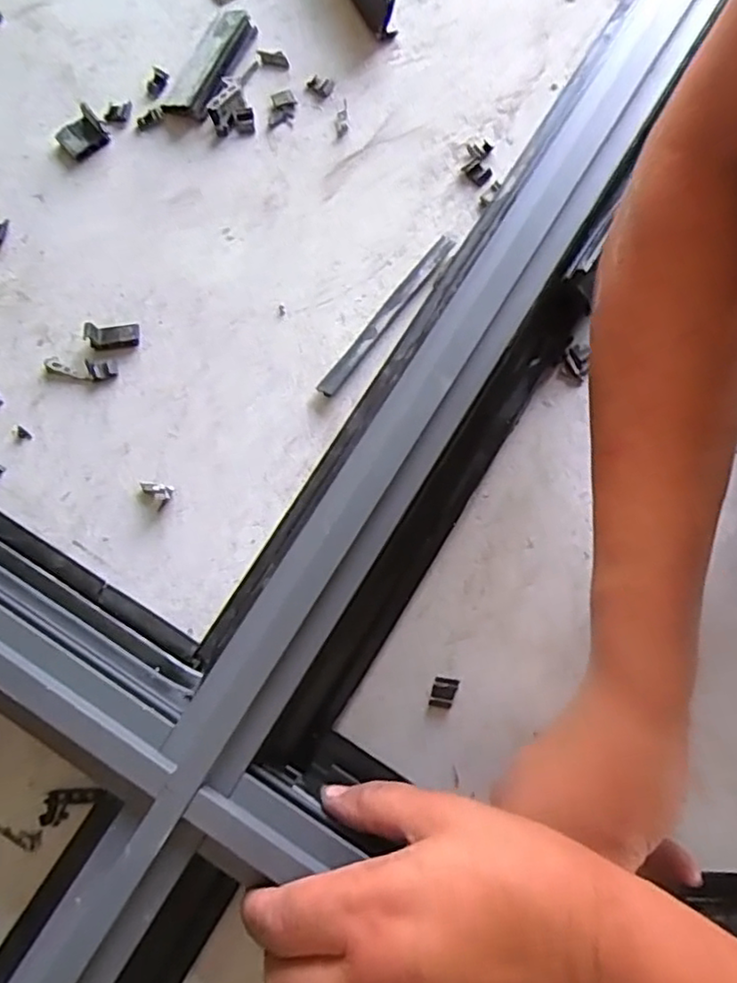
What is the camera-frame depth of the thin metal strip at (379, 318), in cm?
38.9
